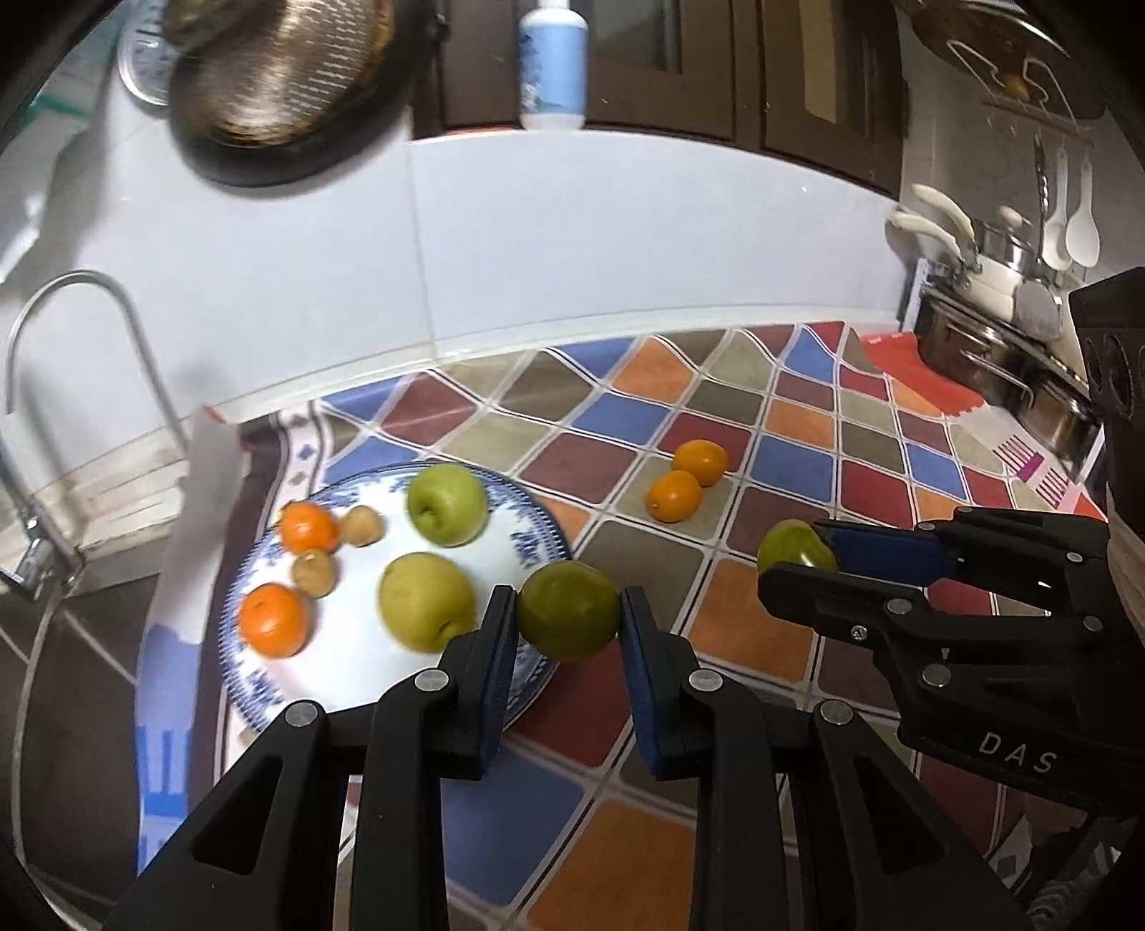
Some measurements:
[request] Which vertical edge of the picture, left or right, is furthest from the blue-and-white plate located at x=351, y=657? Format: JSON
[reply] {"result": "right"}
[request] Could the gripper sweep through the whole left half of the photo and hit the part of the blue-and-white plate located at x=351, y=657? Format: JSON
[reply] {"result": "yes"}
